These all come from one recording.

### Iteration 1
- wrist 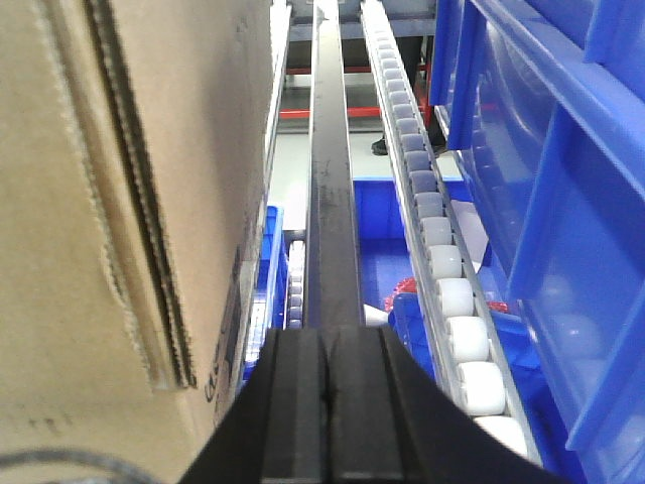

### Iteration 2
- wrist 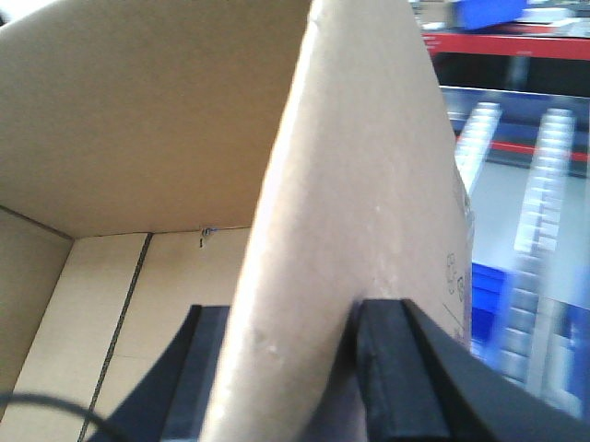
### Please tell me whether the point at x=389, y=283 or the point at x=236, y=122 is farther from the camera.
The point at x=236, y=122.

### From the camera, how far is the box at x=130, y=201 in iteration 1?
Around 11.7 centimeters.

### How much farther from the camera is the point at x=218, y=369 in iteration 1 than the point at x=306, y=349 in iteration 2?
11.7 centimeters.

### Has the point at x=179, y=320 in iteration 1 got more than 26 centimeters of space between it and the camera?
No.

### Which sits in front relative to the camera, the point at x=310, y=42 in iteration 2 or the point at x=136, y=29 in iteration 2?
The point at x=310, y=42 in iteration 2.

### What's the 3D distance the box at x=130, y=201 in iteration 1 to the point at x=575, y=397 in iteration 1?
Around 23.7 centimeters.

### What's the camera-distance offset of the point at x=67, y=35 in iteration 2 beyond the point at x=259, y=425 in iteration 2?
Around 13.0 centimeters.

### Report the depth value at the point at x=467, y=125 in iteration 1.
Around 44.7 centimeters.

